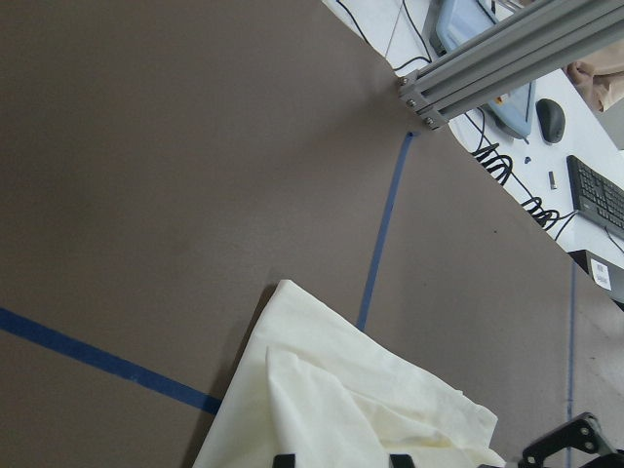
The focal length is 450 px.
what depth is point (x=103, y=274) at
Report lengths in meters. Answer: The z-distance from the camera to point (x=103, y=274) is 0.280 m.
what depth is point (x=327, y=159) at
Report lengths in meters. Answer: The z-distance from the camera to point (x=327, y=159) is 0.427 m.
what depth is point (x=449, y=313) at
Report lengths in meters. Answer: The z-distance from the camera to point (x=449, y=313) is 0.494 m.
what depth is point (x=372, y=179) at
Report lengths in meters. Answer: The z-distance from the camera to point (x=372, y=179) is 0.462 m.
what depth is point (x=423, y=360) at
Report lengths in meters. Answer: The z-distance from the camera to point (x=423, y=360) is 0.452 m.
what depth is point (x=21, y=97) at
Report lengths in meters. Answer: The z-distance from the camera to point (x=21, y=97) is 0.273 m.
